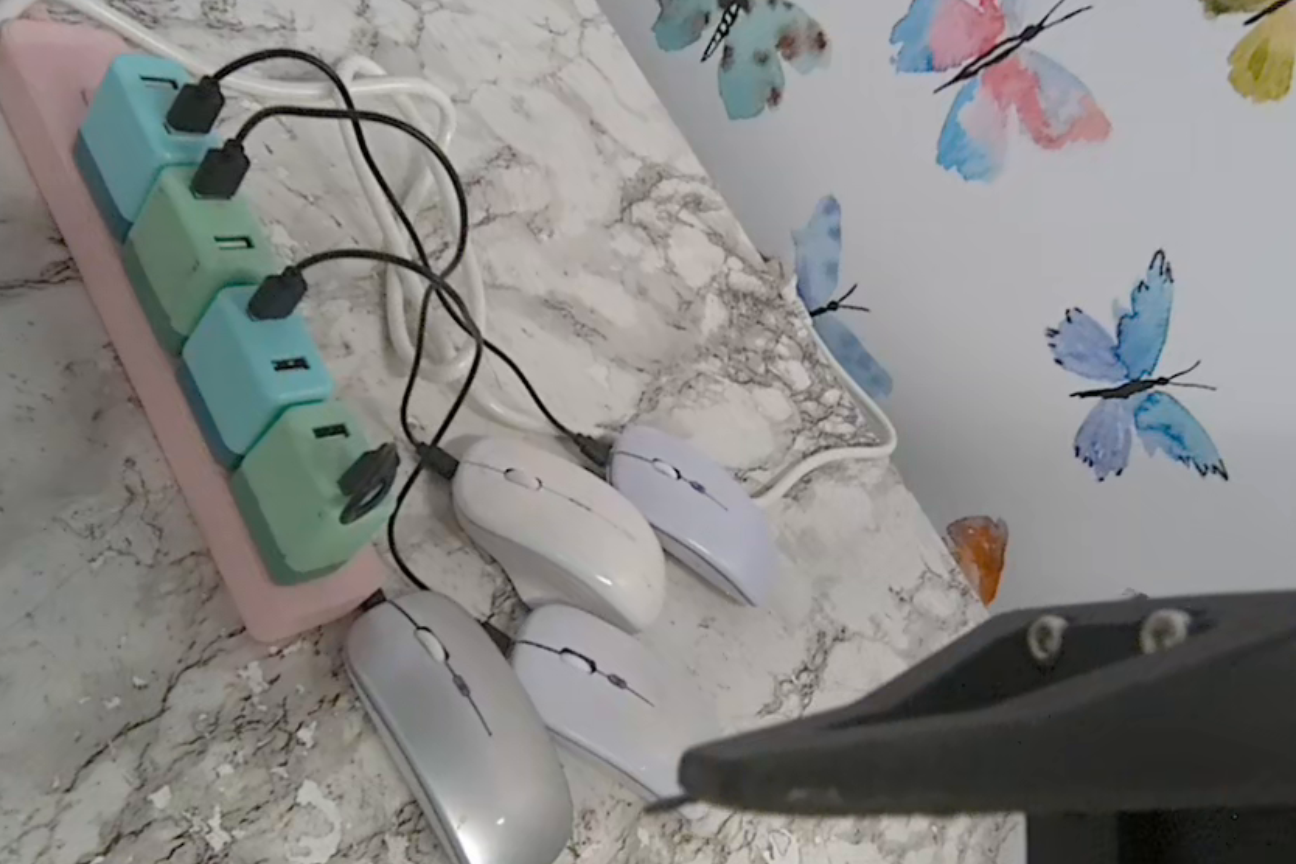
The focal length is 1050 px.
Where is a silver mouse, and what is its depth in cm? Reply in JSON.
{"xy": [438, 686], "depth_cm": 37.9}
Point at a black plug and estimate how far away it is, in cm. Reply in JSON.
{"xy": [190, 115], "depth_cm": 33.8}
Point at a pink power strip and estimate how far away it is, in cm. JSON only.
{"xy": [56, 58], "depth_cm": 37.8}
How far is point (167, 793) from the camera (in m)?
0.324
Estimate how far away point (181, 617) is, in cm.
35.0
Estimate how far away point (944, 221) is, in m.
0.722
